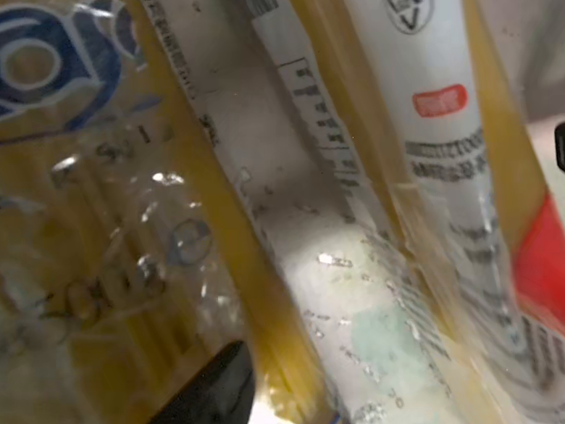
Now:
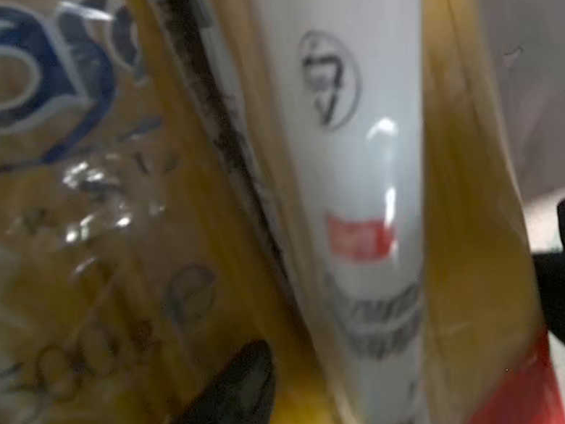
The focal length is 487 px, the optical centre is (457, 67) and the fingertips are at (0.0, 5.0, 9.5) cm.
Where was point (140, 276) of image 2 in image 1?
[147, 226]
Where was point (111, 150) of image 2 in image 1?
[119, 122]
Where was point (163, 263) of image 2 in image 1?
[166, 216]
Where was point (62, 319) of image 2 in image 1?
[84, 259]
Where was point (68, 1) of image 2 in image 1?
[81, 3]
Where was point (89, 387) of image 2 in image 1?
[107, 315]
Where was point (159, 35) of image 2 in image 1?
[152, 31]
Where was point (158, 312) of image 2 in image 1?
[163, 256]
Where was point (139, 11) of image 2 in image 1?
[136, 11]
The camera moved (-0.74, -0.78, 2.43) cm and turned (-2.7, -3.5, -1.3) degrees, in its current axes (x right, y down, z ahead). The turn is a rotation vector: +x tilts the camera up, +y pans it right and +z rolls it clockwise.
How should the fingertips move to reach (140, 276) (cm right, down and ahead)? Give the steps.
Match in image 1: (147, 226)
Lens distortion: small
With the camera's turn undone = (147, 226) rotated by (2.7, 3.5, 1.3) degrees = (188, 189)
Parallax in y = 189 − 276 = -87 px
Pixels from centre = 189 − 67 = 122 px
Depth = (focal length × move down − pixels from centre × move ahead) ÷ parallax = (487 × (-0.78) − 122 × 2.43) ÷ (-87) = (-379.86 − 296.46) ÷ (-87) = -676.32 ÷ (-87) = 7.8 cm
Right of the camera ≈ -5.1 cm
Down from the camera ≈ 3.1 cm
Offset = (right, down, depth) − fingertips = (-5.1, 3.1, 7.8) − (0.0, 5.0, 9.5) = (-5.1, -1.9, -1.7) cm
Between the fingers? no
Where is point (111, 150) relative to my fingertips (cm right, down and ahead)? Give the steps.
Match in image 1: (119, 122)
Lens distortion: small
With the camera's turn undone = (119, 122) rotated by (2.7, 3.5, 1.3) degrees = (162, 90)
Parallax in y = 90 − 150 = -60 px
Pixels from centre = 90 − 67 = 23 px
Depth = (focal length × move down − pixels from centre × move ahead) ÷ parallax = (487 × (-0.78) − 23 × 2.43) ÷ (-60) = (-379.86 − 55.89) ÷ (-60) = -435.75 ÷ (-60) = 7.3 cm
Right of the camera ≈ -5.1 cm
Down from the camera ≈ 1.1 cm
Offset = (right, down, depth) − fingertips = (-5.1, 1.1, 7.3) − (0.0, 5.0, 9.5) = (-5.1, -3.9, -2.2) cm
Between the fingers? no
